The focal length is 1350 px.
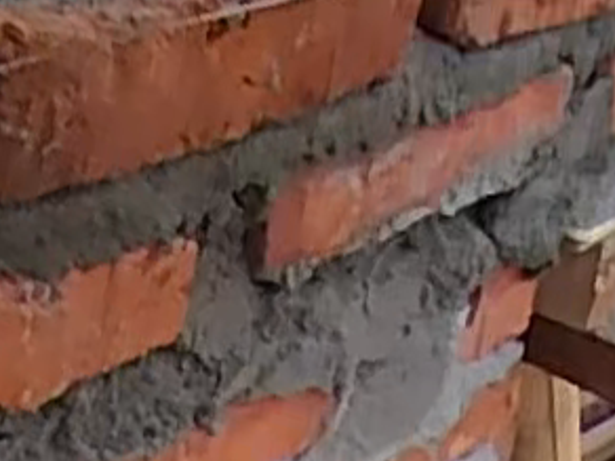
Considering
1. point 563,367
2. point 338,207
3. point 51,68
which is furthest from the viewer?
point 563,367

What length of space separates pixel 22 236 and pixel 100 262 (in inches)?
1.33

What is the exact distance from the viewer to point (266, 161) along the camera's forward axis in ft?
1.520

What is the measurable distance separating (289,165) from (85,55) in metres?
0.117

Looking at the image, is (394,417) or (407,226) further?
(394,417)

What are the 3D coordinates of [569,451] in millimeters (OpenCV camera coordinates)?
(158, 135, 848)

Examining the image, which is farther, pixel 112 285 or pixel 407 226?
pixel 407 226

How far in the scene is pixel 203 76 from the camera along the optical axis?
418 mm

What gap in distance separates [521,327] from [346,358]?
14.1 centimetres

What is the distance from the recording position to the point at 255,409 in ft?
1.669

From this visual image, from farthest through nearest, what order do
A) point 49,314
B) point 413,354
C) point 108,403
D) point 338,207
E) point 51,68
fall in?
point 413,354 → point 338,207 → point 108,403 → point 49,314 → point 51,68

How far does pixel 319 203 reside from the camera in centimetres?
50.0

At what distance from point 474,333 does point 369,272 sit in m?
0.108

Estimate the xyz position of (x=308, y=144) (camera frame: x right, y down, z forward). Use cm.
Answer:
(0.0, -3.0, 48.1)

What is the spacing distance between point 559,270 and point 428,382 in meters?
0.092

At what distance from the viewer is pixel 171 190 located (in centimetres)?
43.3

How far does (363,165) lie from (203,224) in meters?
0.083

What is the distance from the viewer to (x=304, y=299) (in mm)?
521

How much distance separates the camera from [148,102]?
0.408 meters

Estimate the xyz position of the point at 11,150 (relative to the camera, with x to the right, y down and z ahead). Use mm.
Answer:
(-84, -23, 378)

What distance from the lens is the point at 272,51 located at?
43.4 cm

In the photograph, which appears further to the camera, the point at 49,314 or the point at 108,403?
the point at 108,403

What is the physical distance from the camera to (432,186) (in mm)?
551
